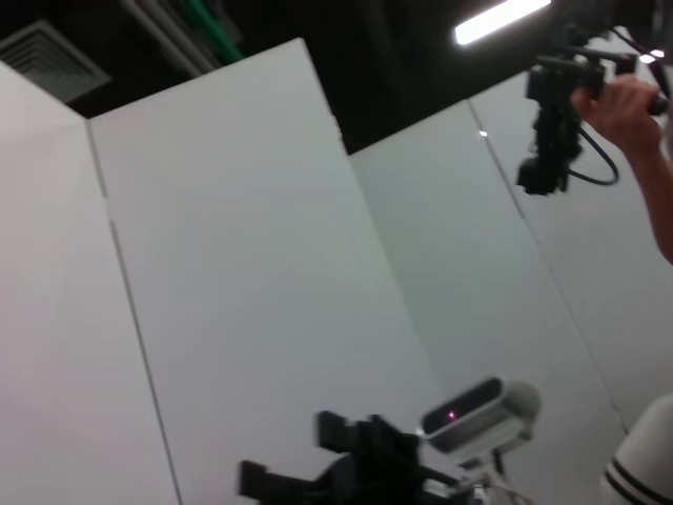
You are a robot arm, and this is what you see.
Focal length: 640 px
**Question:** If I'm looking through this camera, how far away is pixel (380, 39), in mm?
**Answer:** 4252 millimeters

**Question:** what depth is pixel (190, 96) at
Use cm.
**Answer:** 109.8 centimeters

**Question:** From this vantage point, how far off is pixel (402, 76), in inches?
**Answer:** 179.9 inches

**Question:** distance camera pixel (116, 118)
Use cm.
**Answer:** 110.4 centimeters

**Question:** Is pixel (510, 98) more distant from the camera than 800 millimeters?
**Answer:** yep

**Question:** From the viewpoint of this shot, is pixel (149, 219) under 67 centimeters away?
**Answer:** nope

